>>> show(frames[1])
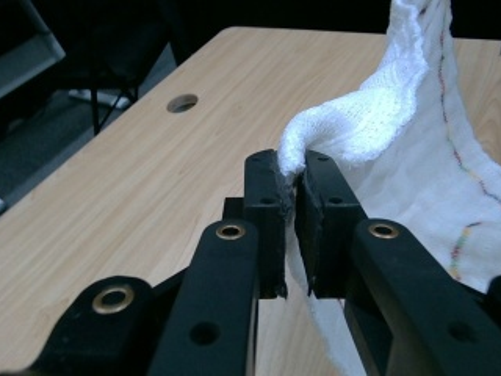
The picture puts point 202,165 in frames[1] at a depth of 41.3 cm.
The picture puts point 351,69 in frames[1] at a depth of 48.6 cm.
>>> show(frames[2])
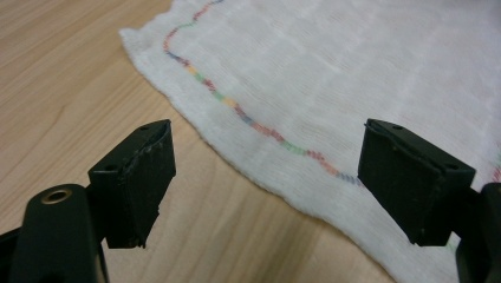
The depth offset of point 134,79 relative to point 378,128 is 9.9 cm.
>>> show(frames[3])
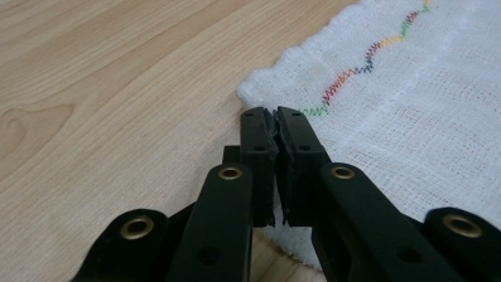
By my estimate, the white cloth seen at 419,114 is 12.4 cm from the camera.
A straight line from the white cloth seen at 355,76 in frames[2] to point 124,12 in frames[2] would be 19.9 cm long.
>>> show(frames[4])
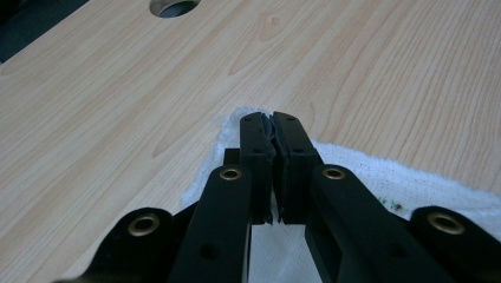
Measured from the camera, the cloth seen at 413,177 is 13.2 cm away.
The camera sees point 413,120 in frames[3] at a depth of 12.3 cm.
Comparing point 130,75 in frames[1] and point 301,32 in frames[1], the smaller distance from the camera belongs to point 301,32 in frames[1].
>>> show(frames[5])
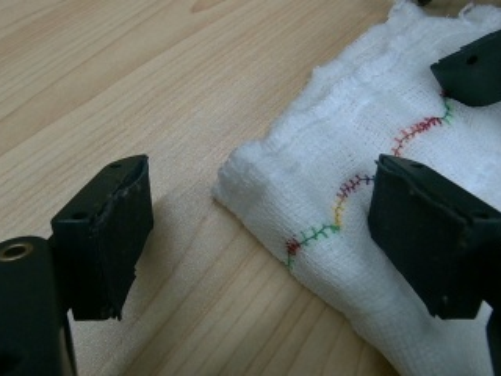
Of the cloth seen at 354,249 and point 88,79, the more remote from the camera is point 88,79.
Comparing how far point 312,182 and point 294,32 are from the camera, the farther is point 294,32.
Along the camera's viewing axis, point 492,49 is 9.5 cm out.
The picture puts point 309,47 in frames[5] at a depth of 13.8 cm.
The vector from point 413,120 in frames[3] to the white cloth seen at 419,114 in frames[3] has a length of 0.5 cm.
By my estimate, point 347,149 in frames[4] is 14.4 cm from the camera.
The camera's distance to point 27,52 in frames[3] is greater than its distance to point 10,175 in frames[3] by 2.6 cm.
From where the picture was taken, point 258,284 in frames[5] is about 9.8 cm away.
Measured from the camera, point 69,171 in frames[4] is 15.9 cm away.
